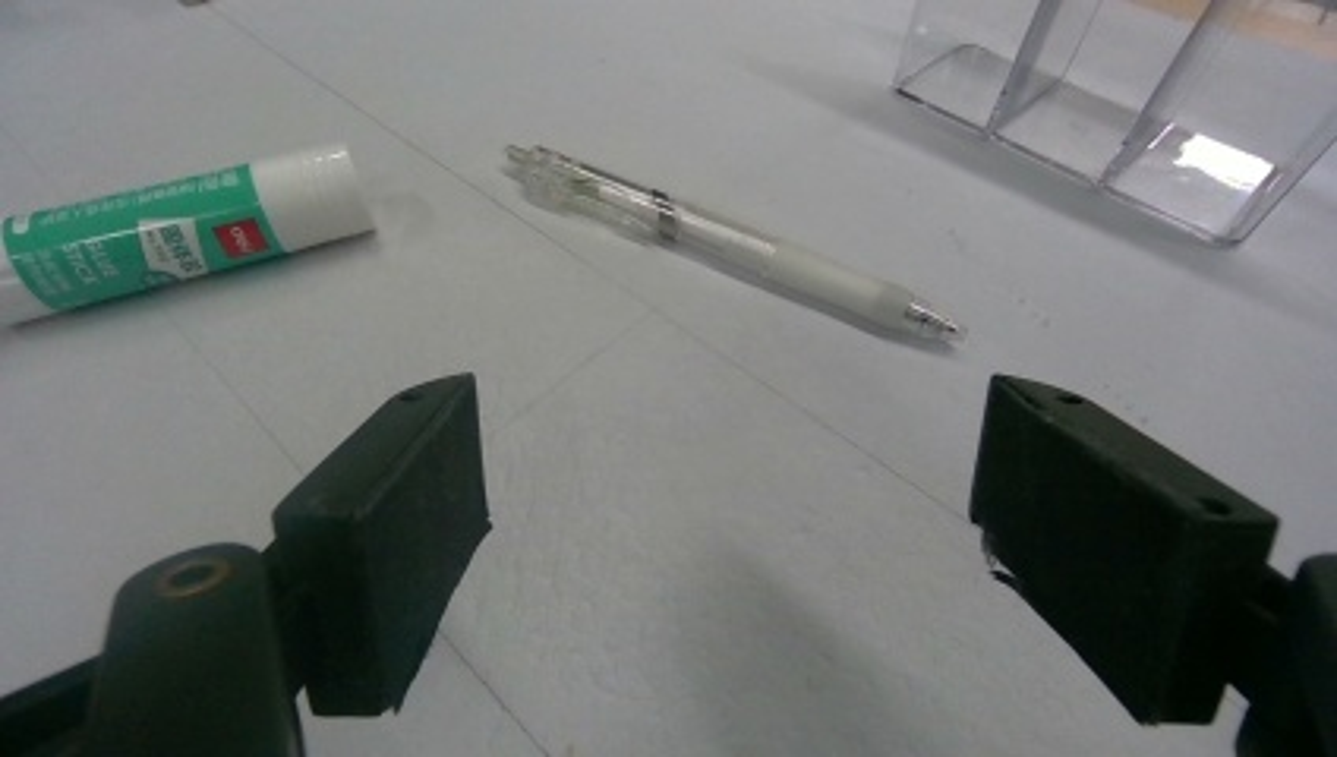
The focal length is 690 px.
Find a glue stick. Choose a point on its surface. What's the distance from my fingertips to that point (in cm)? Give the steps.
Where the fingertips would meet: at (721, 417), depth ≈ 11.2 cm
Glue stick: at (115, 244), depth ≈ 17.0 cm
Ahead = object depth - fingertip depth = 17.0 - 11.2 = 5.8 cm
Right of the fingertips ≈ -14.7 cm
Down from the fingertips ≈ -4.0 cm
Total distance = √(ahead² + right² + down²) = √(5.8² + (-14.7)² + (-4.0)²) = 16.3 cm
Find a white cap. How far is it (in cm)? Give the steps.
Location: (316, 212)
Edges: (300, 152), (324, 241)
Size in pixels = √((324 - 300)² + (241 - 152)²) = 92 px
Physical size ≈ 2.4 cm
Distance = focal length · physical size / size in pixels = 690 · 2.4 / 92 = 18.0 cm
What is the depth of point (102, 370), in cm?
17.1
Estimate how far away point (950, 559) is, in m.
0.145
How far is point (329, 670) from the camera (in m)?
0.066
